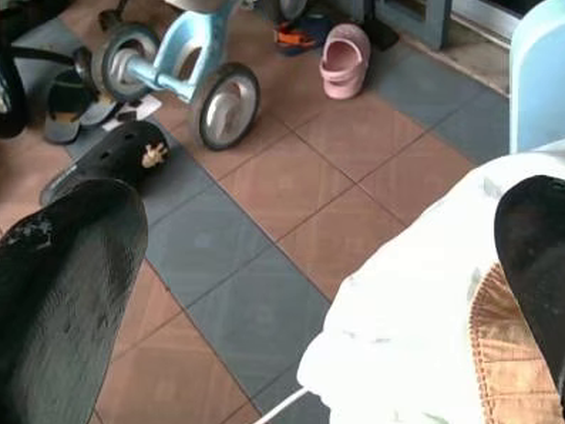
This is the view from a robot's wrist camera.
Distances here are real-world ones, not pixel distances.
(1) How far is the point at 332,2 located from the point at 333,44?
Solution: 17.9 cm
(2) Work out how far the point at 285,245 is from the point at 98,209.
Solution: 94.1 cm
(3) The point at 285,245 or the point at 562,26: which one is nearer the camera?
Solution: The point at 562,26
